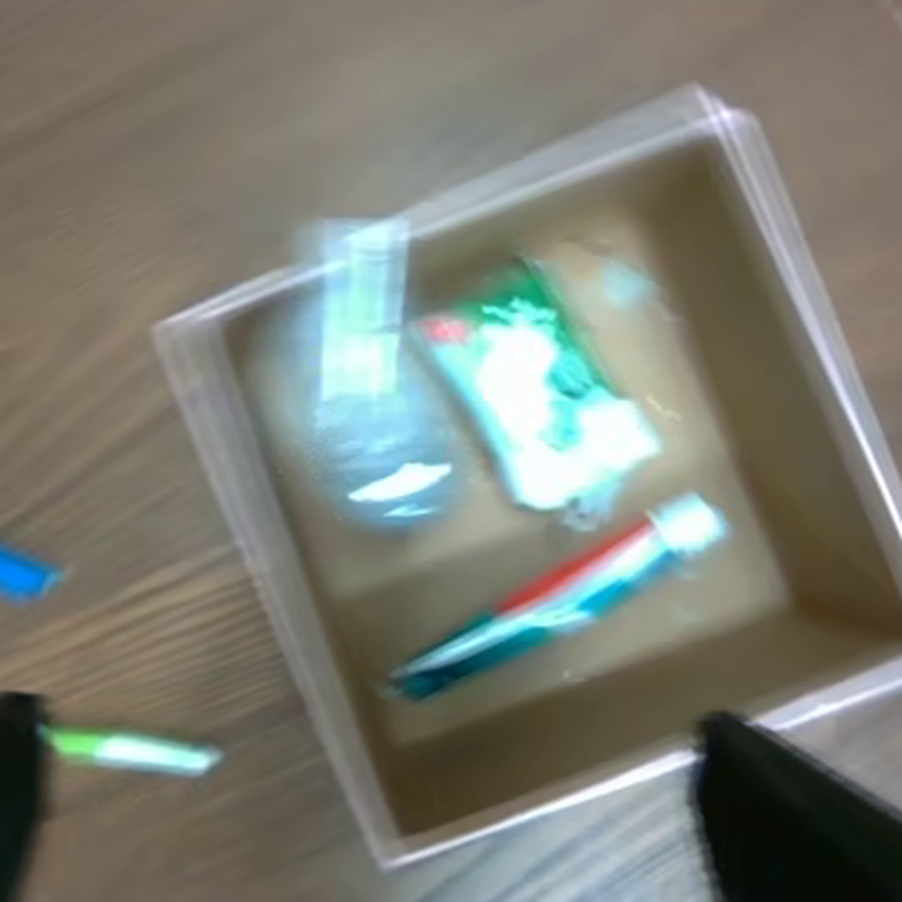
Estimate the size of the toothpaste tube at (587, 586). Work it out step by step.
Real size ≈ 15.5 cm
Edge pixels: (404, 695), (714, 512)
Size in pixels = √((714 − 404)² + (695 − 512)²) = 360 px
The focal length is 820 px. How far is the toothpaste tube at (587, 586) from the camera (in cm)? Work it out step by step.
Distance from the camera = focal length × real size ÷ size in pixels = 820 × 15.5 ÷ 360 = 35.3 cm
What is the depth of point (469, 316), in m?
0.33
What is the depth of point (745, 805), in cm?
8.0
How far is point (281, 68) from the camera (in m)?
0.36
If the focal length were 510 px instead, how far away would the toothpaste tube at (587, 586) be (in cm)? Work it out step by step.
Distance from the camera = focal length × real size ÷ size in pixels = 510 × 15.5 ÷ 360 = 22.0 cm
